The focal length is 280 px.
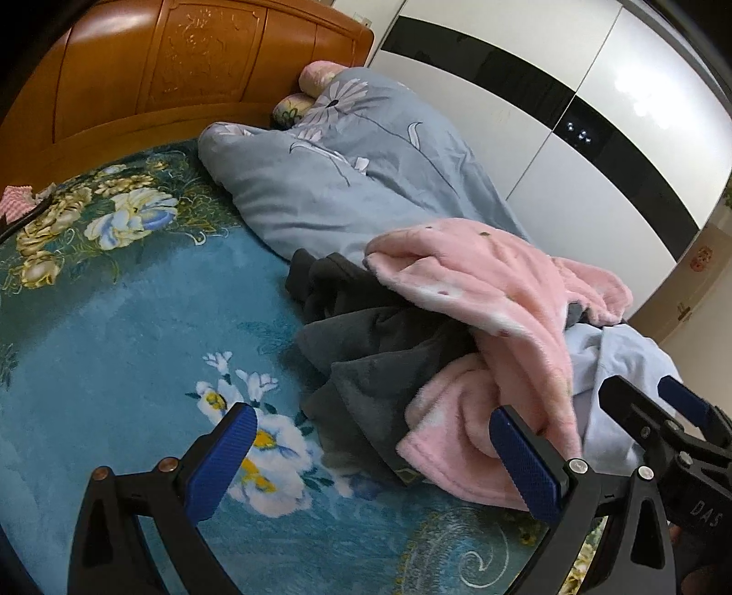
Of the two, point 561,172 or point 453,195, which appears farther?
point 561,172

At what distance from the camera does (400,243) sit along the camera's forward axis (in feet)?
0.894

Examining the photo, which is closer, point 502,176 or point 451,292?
point 451,292

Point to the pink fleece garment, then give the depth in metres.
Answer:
[494, 330], 0.173 metres

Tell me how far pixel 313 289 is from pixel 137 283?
257 millimetres

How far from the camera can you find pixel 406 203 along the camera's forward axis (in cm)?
47.4

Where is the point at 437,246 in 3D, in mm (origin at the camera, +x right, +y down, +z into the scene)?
(62, -62, 238)

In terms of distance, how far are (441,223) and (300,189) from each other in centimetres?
22.1

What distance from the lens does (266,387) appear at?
28.6cm

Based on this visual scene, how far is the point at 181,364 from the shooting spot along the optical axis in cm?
26.0

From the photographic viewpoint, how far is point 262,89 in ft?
1.908

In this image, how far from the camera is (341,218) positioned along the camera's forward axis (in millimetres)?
404

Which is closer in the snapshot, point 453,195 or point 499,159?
point 453,195

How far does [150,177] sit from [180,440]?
1.657ft

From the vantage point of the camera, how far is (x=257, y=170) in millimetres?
383

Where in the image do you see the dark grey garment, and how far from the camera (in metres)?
(375, 348), 0.246 metres

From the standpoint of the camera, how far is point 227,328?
12.27 inches

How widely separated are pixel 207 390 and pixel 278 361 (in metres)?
0.091

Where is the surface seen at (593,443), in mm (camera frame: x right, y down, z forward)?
(201, 111, 170)

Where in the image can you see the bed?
[115, 330]
